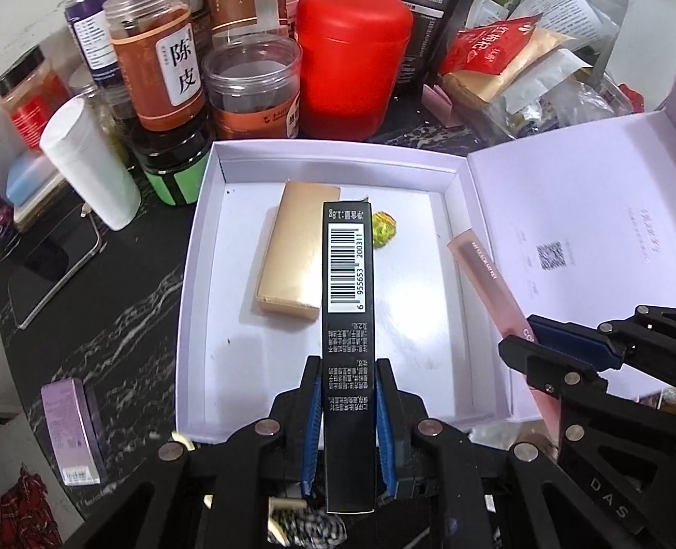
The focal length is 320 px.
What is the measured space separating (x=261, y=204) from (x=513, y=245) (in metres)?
0.211

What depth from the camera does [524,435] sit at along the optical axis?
8.61 inches

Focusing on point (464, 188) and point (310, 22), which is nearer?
point (310, 22)

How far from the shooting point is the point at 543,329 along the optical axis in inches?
5.28

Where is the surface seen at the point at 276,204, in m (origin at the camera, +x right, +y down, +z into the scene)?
(-0.055, -0.063, 0.274)

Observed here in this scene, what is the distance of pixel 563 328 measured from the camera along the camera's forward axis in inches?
4.89

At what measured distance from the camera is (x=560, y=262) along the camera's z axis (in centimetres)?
18.4

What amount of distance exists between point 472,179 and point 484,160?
0.072 feet

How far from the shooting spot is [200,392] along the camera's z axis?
19.9cm

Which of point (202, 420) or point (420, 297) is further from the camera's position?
point (420, 297)

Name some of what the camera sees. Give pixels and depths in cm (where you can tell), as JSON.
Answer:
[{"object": "gold block", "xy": [289, 254], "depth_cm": 21.8}, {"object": "white cylinder", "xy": [90, 164], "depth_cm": 17.7}, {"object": "barcode", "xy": [346, 296], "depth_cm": 10.7}, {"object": "slim pink lipstick tube", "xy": [486, 275], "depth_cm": 14.2}, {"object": "small purple box", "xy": [72, 430]}, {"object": "red canister", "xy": [351, 63], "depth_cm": 21.7}]

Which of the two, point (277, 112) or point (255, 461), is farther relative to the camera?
point (277, 112)

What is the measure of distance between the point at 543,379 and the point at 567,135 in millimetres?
211

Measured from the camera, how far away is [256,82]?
0.658 ft

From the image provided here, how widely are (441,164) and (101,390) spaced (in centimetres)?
35.9

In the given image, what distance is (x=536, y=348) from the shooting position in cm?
12.3

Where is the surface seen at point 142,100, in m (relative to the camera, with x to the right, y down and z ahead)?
(-0.141, -0.127, 0.172)

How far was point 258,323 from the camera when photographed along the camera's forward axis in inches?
9.28
